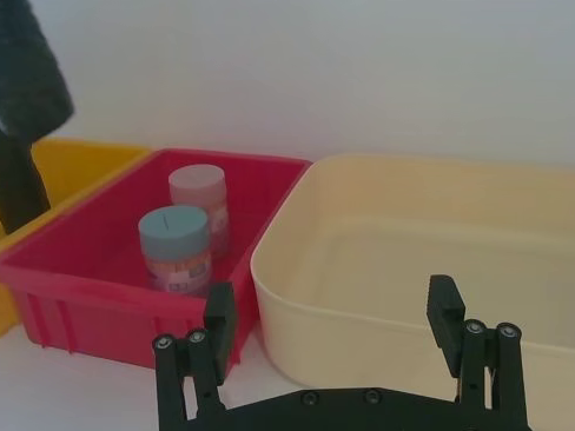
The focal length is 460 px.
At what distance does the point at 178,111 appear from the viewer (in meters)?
0.591

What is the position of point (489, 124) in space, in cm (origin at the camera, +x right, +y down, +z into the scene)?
(20.9, -9.4, 46.2)

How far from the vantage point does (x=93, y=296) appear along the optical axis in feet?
0.988

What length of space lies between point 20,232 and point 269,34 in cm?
31.0

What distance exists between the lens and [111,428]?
0.981 ft

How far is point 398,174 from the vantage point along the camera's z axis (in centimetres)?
47.5

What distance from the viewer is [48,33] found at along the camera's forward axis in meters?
0.594

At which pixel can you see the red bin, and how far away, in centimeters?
(74, 282), 31.2 centimeters

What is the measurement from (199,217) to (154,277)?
0.058 metres

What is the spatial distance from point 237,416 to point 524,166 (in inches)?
16.69

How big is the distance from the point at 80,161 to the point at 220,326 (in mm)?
466

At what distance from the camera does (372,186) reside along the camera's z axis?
48.5 centimetres

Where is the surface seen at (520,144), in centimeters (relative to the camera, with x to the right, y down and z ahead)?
(24.1, -7.4, 46.2)

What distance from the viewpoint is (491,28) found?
415mm

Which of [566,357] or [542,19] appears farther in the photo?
[542,19]

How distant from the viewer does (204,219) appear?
364 mm

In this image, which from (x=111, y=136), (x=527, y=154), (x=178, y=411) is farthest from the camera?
(x=111, y=136)
